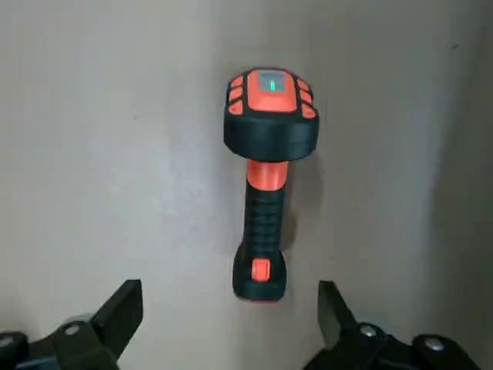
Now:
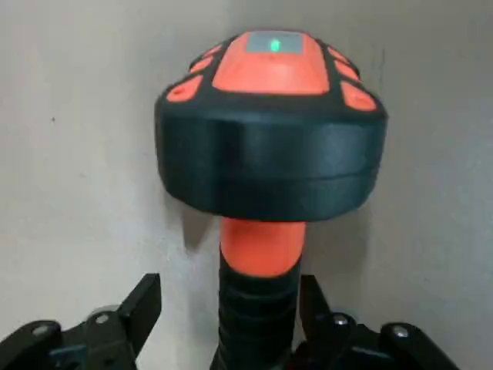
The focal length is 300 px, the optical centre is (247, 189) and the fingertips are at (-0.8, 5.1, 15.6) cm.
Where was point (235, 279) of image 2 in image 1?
[254, 191]
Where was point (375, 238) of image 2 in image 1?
[325, 184]
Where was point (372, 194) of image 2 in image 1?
[316, 152]
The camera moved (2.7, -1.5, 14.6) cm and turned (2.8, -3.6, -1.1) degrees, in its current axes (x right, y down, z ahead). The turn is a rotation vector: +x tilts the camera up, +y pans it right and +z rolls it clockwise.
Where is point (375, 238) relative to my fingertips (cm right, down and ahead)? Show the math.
In image 1: (325, 184)
Lens distortion: small
Corrected for the turn = (325, 184) rotated by (-2.8, 3.6, 1.1) degrees = (345, 200)
Shift in y = 200 - 238 = -38 px
Pixels from centre = 200 - 189 = 11 px
Depth = (focal length * move down - pixels from centre * move ahead) / shift = (300 * (-1.5) - 11 * 14.6) / (-38) = (-450 - 160.6) / (-38) = -610.6 / (-38) = 16.1 cm
Right of the camera = (x - centre x) * depth / focal length = (375 - 247) * 16.1 / 300 = 6.9 cm
Down from the camera = (y - centre y) * depth / focal length = (238 - 189) * 16.1 / 300 = 2.6 cm
From the fingertips = (right, down, depth) - fingertips = (6.9, 2.6, 16.1) - (-0.8, 5.1, 15.6) = (7.7, -2.5, 0.5) cm
Between the fingers? no
